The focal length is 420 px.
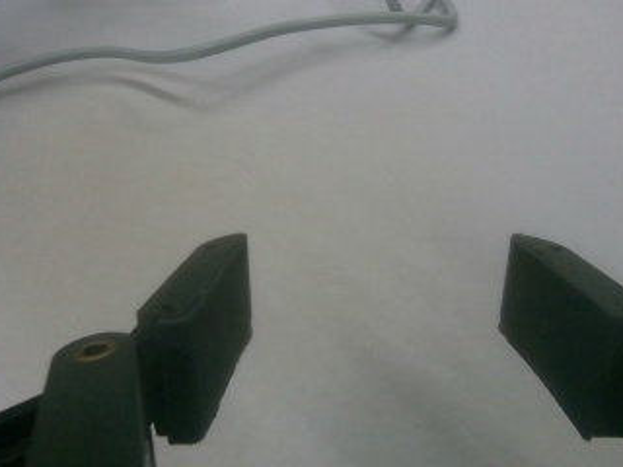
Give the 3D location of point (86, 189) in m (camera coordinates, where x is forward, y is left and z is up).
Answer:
(0.229, 0.117, 0.023)

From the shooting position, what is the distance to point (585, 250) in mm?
176

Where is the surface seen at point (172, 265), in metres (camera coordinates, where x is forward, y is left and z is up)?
(0.196, 0.062, -0.015)

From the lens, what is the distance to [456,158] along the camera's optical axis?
21.2cm

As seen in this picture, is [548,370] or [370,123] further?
[370,123]

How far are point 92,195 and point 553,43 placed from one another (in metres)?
0.289

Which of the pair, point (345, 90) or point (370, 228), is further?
point (345, 90)

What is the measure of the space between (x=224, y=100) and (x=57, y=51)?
0.144m

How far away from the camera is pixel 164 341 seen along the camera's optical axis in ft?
0.230

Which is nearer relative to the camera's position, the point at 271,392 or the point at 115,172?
the point at 271,392

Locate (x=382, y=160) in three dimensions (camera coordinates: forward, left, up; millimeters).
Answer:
(217, -37, 38)

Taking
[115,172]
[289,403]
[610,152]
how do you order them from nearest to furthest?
[289,403]
[610,152]
[115,172]

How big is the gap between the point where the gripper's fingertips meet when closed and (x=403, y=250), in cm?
7.8

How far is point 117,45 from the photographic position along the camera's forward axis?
1.017 ft

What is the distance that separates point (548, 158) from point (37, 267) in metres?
0.253

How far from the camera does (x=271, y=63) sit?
275 millimetres

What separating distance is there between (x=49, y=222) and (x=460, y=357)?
0.670 feet

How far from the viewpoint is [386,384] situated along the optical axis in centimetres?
15.5

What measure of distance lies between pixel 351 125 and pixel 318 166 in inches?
1.37

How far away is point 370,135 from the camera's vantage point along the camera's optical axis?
22.8 cm

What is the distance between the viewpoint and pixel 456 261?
0.179 m

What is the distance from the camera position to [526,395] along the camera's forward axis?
0.481ft

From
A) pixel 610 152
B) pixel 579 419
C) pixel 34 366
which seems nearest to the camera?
pixel 579 419

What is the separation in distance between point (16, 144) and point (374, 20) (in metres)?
0.239

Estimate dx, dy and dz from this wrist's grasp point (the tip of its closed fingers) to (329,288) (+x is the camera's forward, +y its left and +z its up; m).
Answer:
(0.068, 0.008, -0.015)

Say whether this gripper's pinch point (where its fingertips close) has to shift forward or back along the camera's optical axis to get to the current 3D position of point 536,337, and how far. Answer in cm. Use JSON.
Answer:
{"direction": "back", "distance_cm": 2.6}

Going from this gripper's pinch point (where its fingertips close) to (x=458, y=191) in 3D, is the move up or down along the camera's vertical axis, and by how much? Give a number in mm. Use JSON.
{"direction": "up", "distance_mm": 29}
